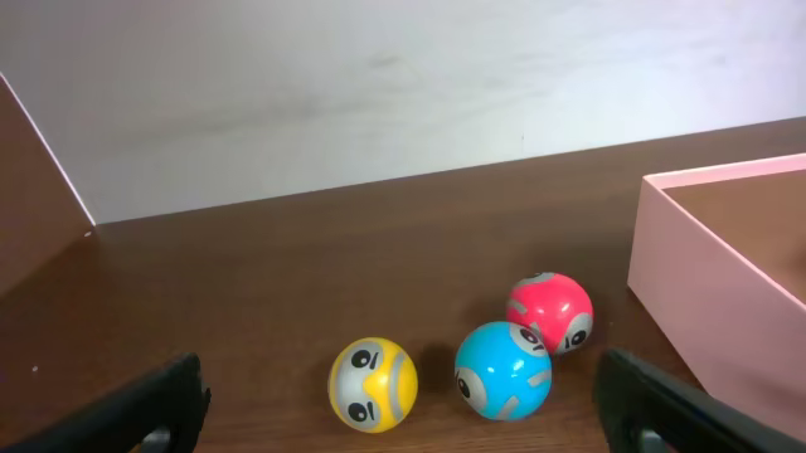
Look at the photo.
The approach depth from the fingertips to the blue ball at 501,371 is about 10.2 cm.
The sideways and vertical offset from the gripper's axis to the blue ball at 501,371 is 5.6 cm right and 10.4 cm down.
